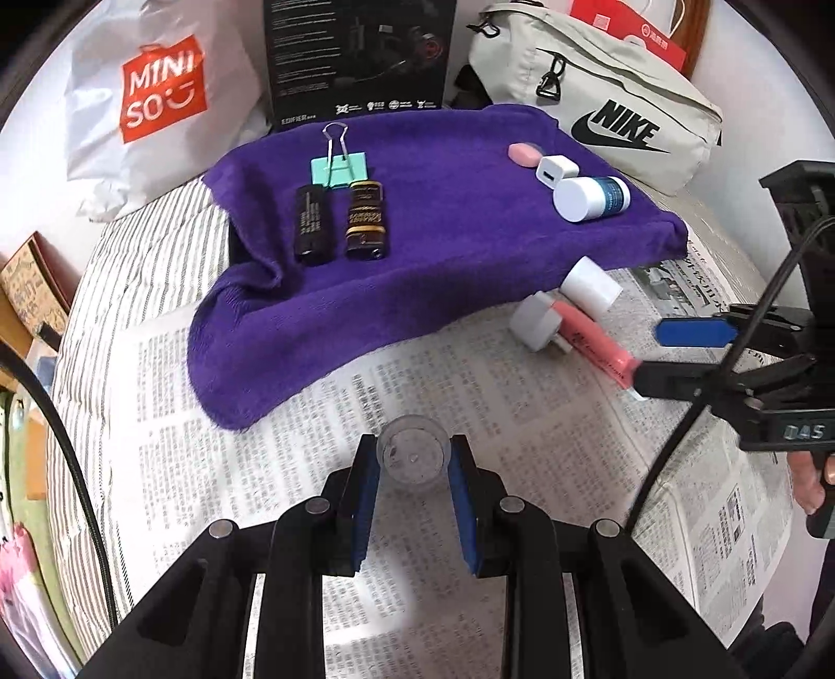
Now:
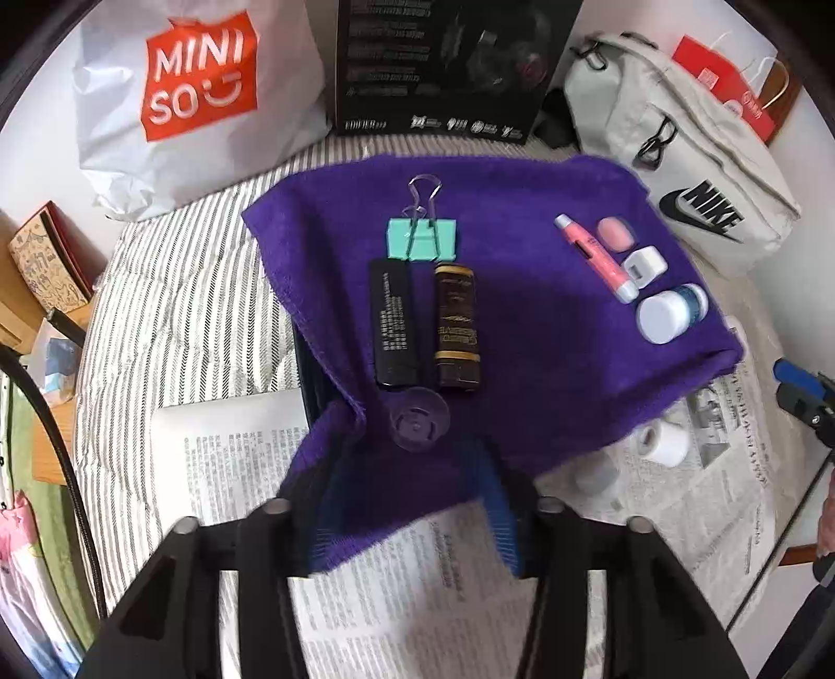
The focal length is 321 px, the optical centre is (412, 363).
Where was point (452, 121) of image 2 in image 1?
[371, 104]
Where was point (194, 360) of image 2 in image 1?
[157, 292]
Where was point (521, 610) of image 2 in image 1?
hidden
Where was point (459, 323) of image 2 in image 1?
[366, 210]
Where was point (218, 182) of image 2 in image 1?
[181, 177]
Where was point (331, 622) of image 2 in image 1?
[252, 504]
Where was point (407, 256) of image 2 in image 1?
[328, 183]
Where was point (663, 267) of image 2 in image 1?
[574, 168]
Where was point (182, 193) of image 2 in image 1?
[152, 189]
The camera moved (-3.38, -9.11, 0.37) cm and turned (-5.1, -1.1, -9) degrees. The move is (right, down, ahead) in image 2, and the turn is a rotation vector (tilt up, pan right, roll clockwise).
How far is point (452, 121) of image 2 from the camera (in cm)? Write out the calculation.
Same point in image 1: (371, 104)
Lens distortion: too large to triangulate
Depth by eye ≈ 25.5 cm
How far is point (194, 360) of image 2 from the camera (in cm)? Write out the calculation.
Same point in image 1: (157, 292)
Lens distortion: too large to triangulate
Depth by eye ≈ 16.3 cm
